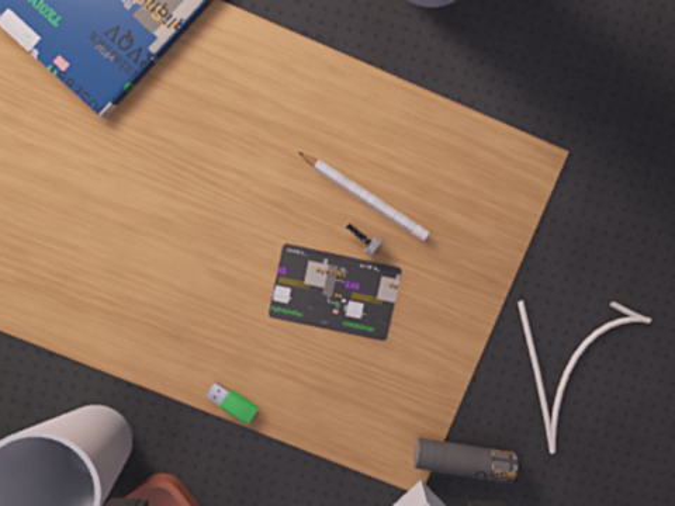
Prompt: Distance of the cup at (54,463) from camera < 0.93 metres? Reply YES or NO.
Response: YES

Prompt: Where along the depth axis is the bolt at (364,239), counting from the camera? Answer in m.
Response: Approximately 0.402 metres.

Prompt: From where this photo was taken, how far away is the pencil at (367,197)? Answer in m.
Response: Close to 0.402 metres.

